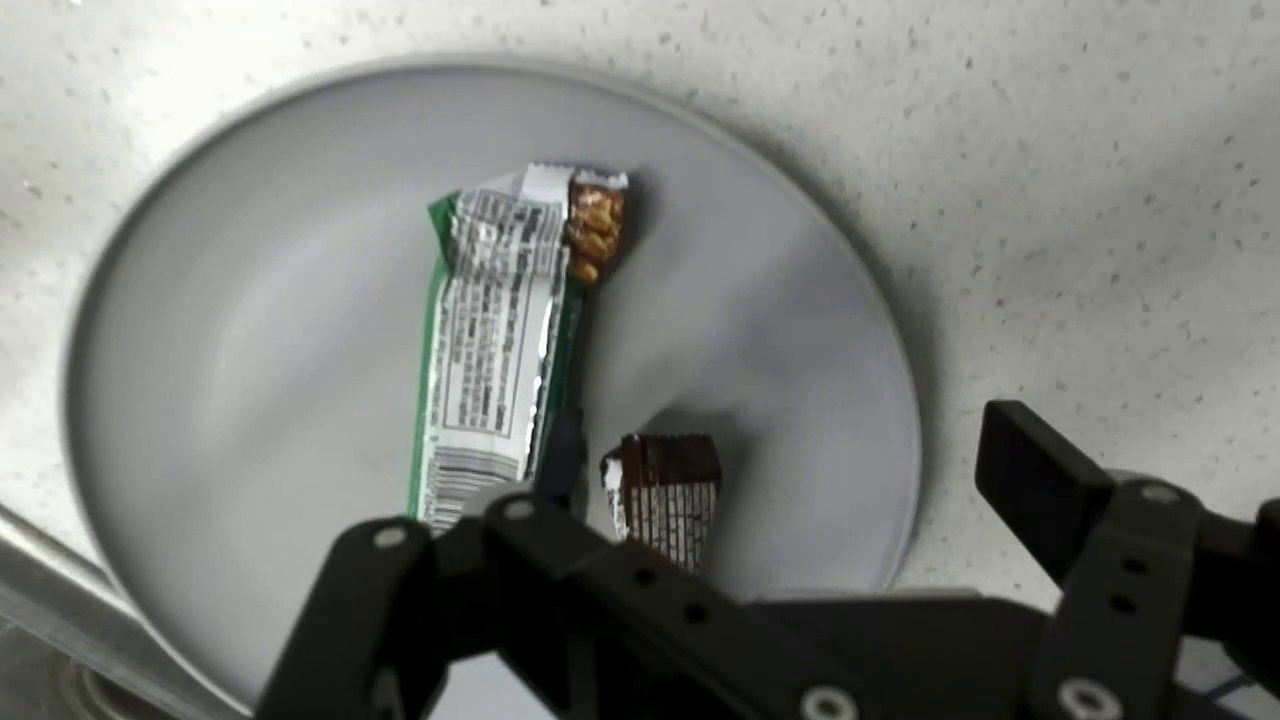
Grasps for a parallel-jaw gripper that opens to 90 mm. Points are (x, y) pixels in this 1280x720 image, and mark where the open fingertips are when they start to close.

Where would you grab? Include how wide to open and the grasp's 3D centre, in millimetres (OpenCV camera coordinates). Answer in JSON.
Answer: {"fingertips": [[569, 474], [748, 464]], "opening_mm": 58, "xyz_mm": [4, 38, 237]}

